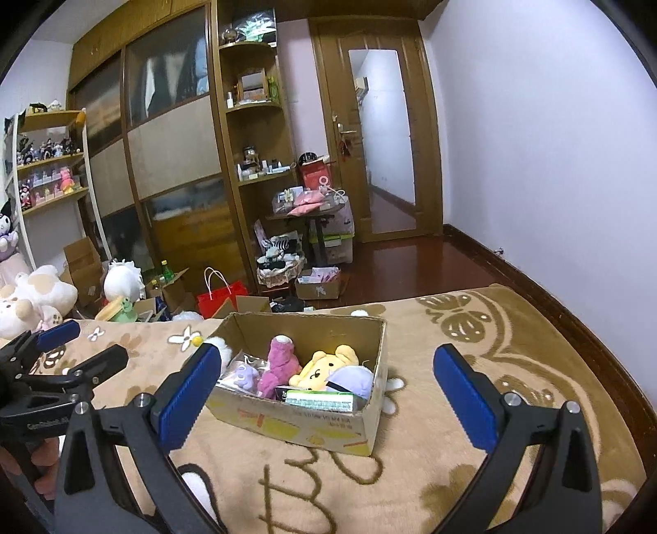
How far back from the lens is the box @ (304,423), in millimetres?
231 millimetres
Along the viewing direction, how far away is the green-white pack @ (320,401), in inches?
9 inches
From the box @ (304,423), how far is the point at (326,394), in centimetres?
4 centimetres
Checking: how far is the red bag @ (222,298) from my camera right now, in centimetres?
100 centimetres
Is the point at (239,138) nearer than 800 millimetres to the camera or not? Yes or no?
No
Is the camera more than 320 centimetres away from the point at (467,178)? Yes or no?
No
